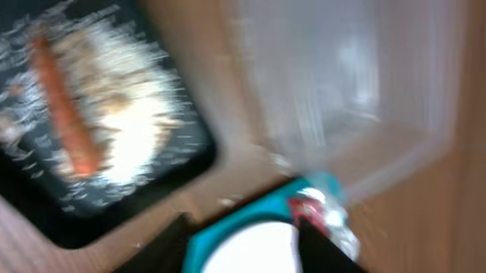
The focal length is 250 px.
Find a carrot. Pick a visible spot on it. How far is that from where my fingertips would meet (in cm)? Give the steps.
Where the fingertips would meet: at (241, 224), depth ≈ 9.5 cm
Carrot: at (68, 123), depth ≈ 21.5 cm
Forward = object depth − fingertip depth = 21.5 − 9.5 = 12.0 cm
Right of the fingertips ≈ -15.3 cm
Down from the fingertips ≈ -4.5 cm
Distance = √(forward² + right² + down²) = √(12.0² + (-15.3)² + (-4.5)²) = 20.0 cm
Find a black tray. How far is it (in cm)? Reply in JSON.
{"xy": [74, 211], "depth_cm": 26.3}
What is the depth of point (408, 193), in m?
0.488
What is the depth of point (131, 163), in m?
0.267
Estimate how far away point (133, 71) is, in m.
0.241
